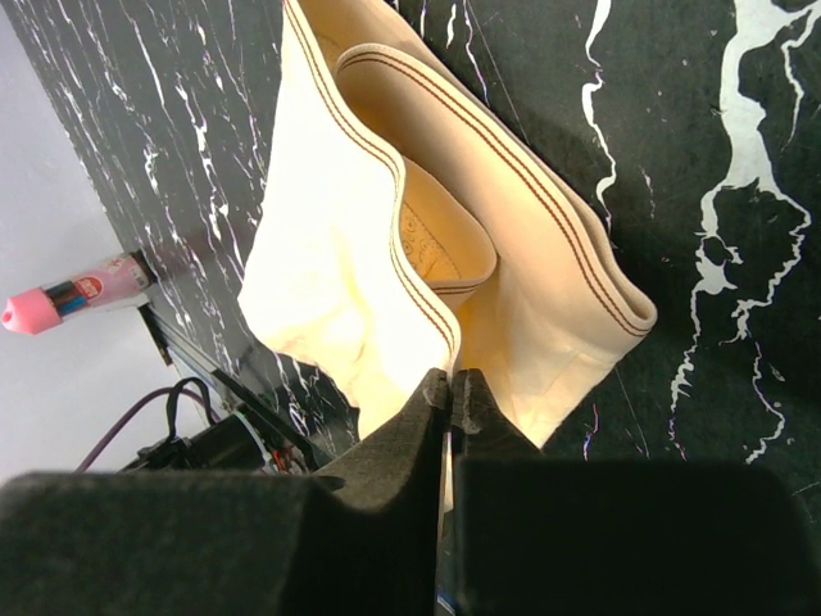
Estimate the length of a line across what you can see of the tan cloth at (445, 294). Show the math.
Actual size ≈ 14.7 cm
Opposite edges: (276, 124), (565, 415)
Size in pixels = sqrt((565 - 276)^2 + (415 - 124)^2) = 410 px
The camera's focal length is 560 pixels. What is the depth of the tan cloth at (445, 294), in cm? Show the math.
Depth = focal length * actual size / size in pixels = 560 * 14.7 / 410 = 20.1 cm
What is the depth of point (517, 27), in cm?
14.4
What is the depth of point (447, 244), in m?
0.189
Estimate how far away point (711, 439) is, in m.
0.162
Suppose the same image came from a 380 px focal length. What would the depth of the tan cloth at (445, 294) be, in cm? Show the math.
Depth = focal length * actual size / size in pixels = 380 * 14.7 / 410 = 13.6 cm
